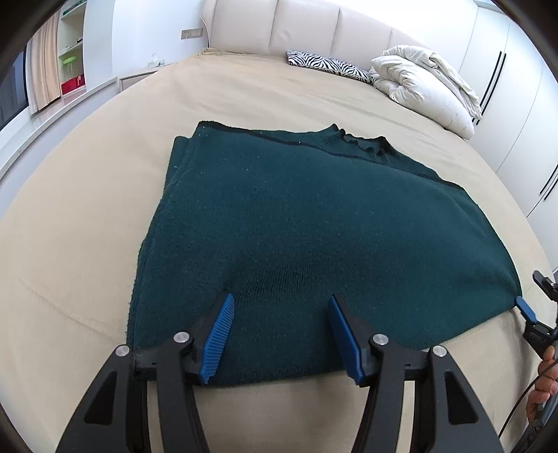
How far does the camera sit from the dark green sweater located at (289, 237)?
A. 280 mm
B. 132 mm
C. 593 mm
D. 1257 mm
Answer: B. 132 mm
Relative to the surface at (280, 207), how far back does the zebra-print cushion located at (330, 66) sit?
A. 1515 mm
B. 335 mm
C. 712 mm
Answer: C. 712 mm
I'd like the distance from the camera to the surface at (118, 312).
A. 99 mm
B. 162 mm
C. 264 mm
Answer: A. 99 mm
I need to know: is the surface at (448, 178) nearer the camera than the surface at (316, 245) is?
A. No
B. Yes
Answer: A. No
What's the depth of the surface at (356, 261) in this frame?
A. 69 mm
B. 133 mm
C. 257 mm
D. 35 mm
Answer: B. 133 mm
